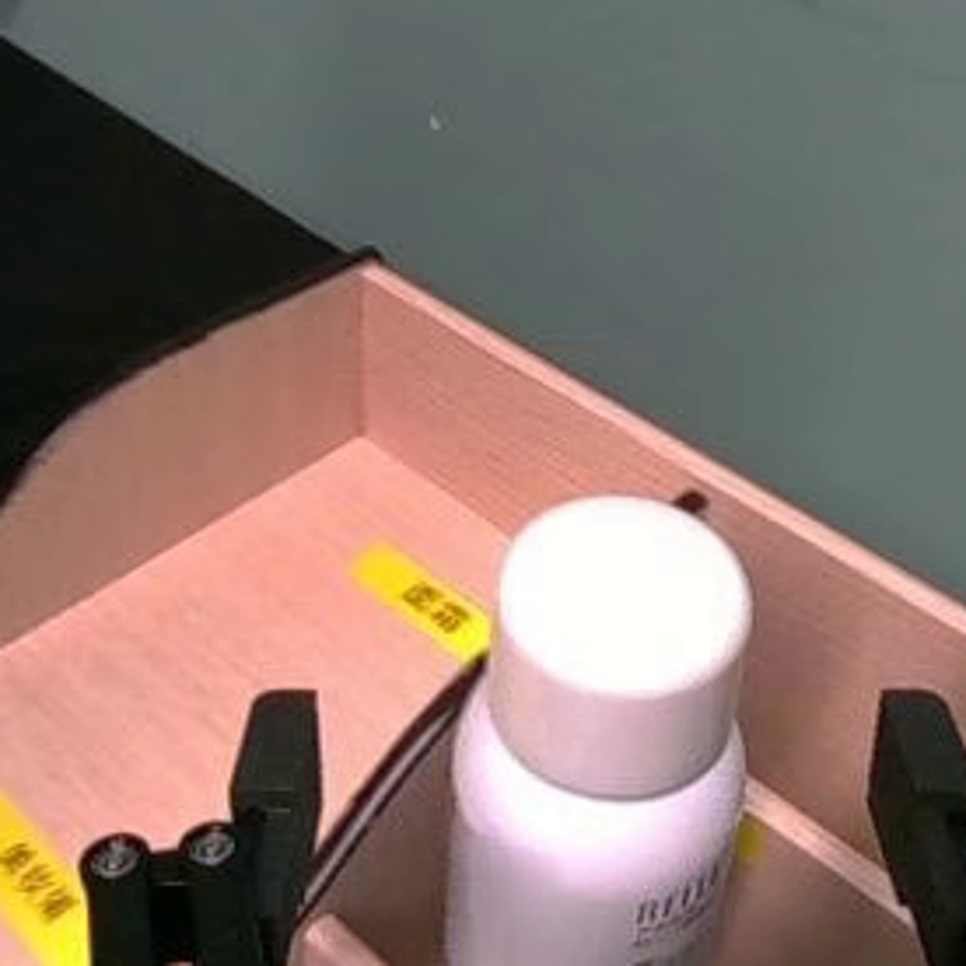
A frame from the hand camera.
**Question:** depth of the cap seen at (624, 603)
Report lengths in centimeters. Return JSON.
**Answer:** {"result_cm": 18.4}

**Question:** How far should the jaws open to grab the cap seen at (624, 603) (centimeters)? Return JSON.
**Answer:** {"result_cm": 3.3}

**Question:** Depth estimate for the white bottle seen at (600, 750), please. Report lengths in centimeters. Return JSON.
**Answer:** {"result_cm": 18.1}

